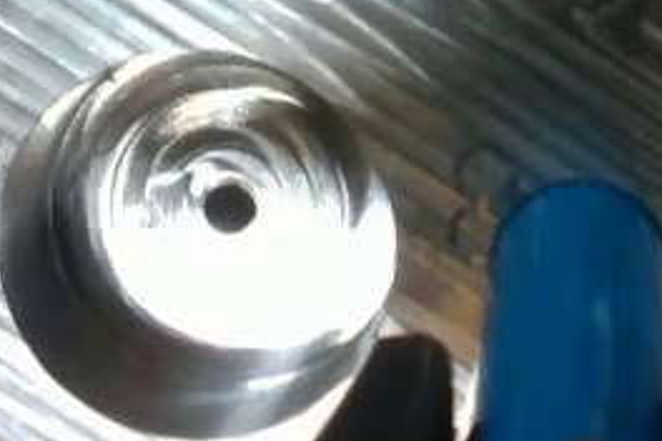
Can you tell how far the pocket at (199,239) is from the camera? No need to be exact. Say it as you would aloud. Six inches
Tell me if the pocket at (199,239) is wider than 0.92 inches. Yep
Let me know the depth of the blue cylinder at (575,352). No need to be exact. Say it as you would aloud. Five inches
